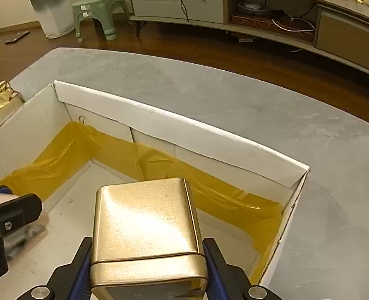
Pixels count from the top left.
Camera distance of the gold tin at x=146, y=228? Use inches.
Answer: 3.9 in
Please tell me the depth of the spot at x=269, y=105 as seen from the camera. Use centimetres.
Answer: 35.5 cm
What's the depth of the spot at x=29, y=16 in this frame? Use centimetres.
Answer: 227.0 cm
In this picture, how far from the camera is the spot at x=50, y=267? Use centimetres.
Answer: 21.0 cm
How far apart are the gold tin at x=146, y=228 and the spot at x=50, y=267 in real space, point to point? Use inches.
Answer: 7.2 in
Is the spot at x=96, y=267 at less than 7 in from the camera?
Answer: yes
